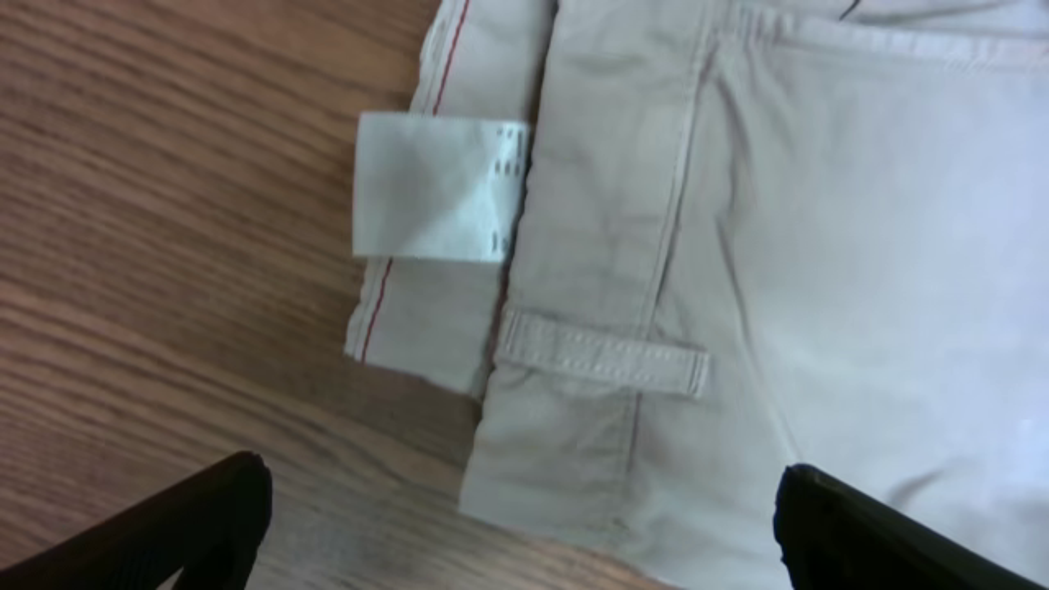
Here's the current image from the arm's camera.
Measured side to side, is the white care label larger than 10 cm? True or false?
False.
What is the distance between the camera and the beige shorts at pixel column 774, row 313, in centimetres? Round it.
19
